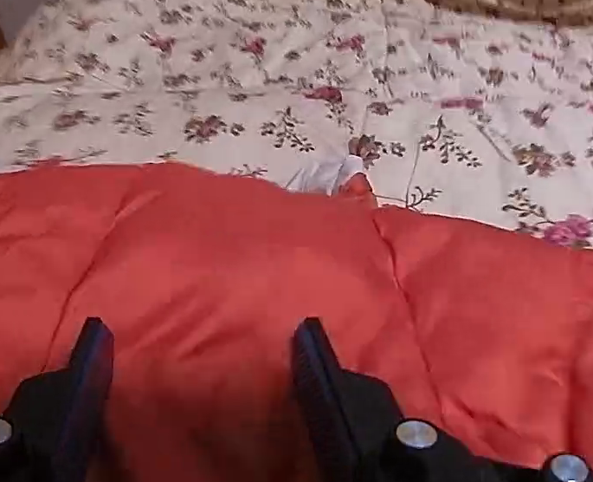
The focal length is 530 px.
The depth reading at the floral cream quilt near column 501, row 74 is 422 mm.
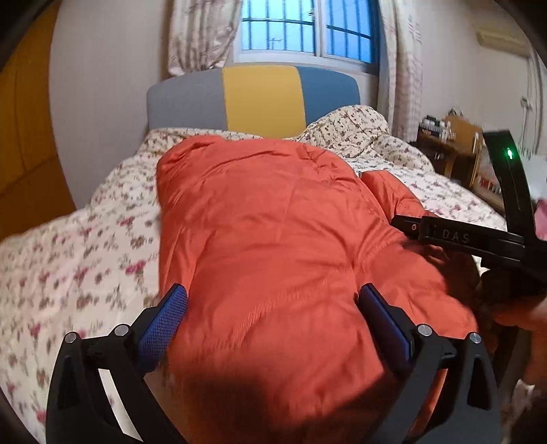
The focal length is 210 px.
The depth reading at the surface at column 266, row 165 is 195 mm.
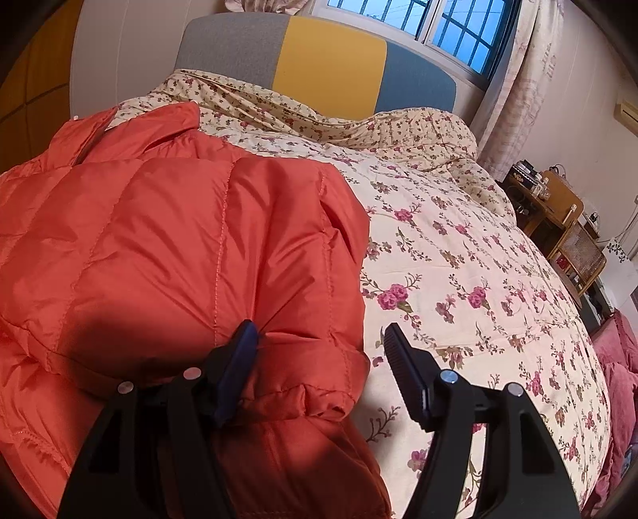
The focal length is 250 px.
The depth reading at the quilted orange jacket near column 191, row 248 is 106 mm.
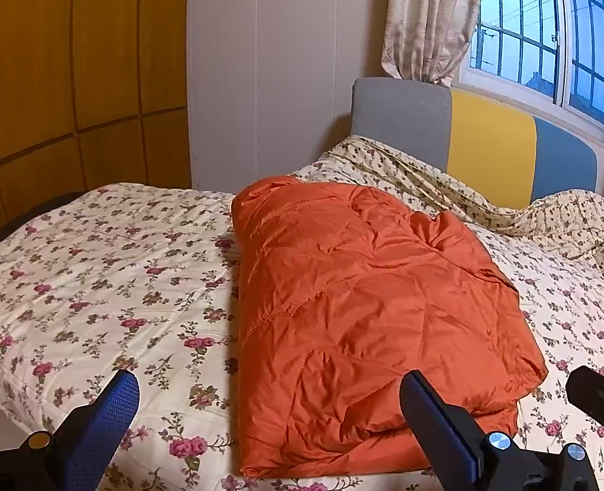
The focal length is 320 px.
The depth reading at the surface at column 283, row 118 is 1554 mm.
